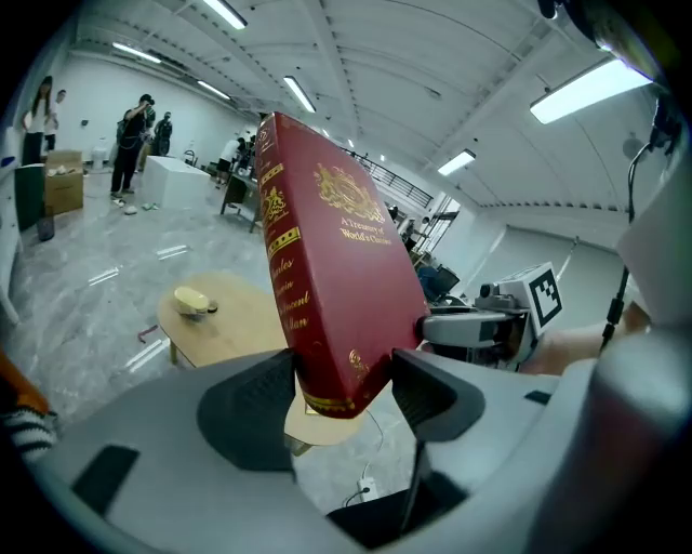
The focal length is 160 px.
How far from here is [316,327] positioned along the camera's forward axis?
0.074 m

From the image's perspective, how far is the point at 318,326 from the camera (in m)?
0.074

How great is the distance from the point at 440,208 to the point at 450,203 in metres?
0.333

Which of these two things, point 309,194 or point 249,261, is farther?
point 249,261

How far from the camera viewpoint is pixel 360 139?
357.0cm

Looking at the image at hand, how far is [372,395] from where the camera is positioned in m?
0.075

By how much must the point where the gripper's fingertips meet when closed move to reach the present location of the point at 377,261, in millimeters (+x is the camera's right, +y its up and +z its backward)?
(13, 65, -7)

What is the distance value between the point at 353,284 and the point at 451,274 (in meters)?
3.546

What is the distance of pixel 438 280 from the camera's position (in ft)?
9.836

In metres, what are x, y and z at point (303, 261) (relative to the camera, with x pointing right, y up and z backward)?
(-0.024, 0.008, -0.080)

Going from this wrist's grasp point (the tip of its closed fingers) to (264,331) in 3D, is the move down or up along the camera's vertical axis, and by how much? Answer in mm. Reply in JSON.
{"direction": "down", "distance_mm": 178}

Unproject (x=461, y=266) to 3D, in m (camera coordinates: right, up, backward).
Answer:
(2.838, 0.262, -3.668)

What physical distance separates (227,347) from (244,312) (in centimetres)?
18.9

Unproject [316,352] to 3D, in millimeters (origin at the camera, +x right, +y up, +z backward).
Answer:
(-16, -36, -73)

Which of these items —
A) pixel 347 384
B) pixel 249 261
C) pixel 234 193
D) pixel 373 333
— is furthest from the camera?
pixel 234 193

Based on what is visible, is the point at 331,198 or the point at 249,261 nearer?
the point at 331,198

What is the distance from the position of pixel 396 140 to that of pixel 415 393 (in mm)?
4384

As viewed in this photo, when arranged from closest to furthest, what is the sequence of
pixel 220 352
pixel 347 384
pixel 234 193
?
pixel 347 384 < pixel 220 352 < pixel 234 193

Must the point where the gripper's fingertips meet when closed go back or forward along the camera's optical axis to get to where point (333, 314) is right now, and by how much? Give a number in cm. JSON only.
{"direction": "back", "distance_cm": 3.1}

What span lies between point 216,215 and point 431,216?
18.382ft

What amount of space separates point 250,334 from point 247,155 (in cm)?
424.0

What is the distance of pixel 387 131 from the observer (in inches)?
108.32

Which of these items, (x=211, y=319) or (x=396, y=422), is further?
(x=396, y=422)

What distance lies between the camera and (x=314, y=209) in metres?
0.096

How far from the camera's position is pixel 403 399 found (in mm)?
75

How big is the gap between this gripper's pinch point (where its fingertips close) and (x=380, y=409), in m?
1.273

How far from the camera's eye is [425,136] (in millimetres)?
2367
